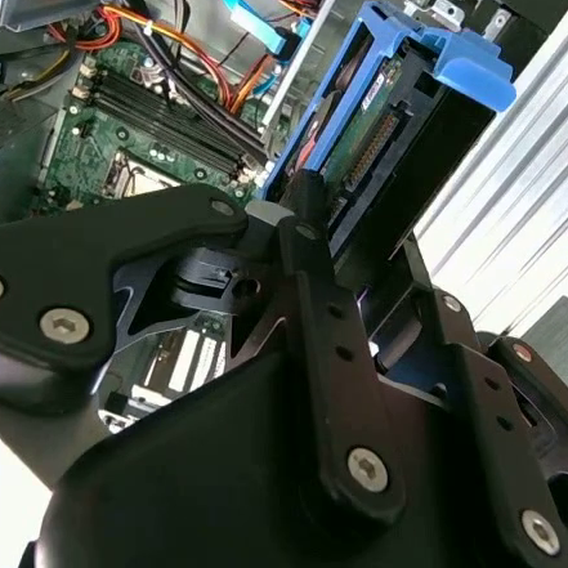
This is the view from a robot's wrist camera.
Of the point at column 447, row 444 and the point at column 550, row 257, the point at column 447, row 444 is higher.
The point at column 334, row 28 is 0.0 centimeters above the table.
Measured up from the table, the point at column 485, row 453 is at 39.5 centimeters.
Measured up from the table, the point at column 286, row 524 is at 41.0 centimeters.
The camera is 44.5 centimeters above the table.
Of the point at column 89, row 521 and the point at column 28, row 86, the point at column 28, row 86 is lower.
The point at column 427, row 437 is 38.9 centimeters above the table.
